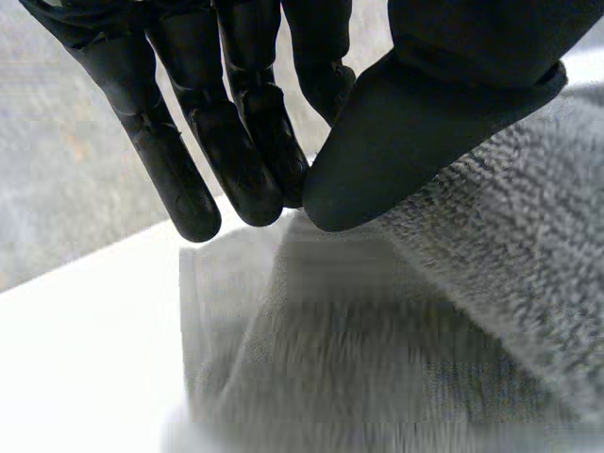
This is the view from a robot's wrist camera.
- I need to know: is pixel [83, 140] over 30 in from the camera?
- No
- How far away does pixel [5, 240] sit from the point where this was shot?
- Somewhere near 20.3 in.
- Give me the range from the camera to pixel [90, 134].
- Depth: 20.9 in.
- Which one is farther, camera-wise: pixel [276, 76] or pixel [36, 163]?
- Pixel [276, 76], I'd say.
- If you stretched a string from pixel [5, 240] straight to pixel [276, 76], how long would it be?
- About 18.8 in apart.
- how far away is pixel [104, 182] from the camera in this shot
- 21.7 in, roughly.
- I need the actual distance from pixel [104, 182] to pixel [90, 134], not the on-screen one.
- Approximately 2.8 in.
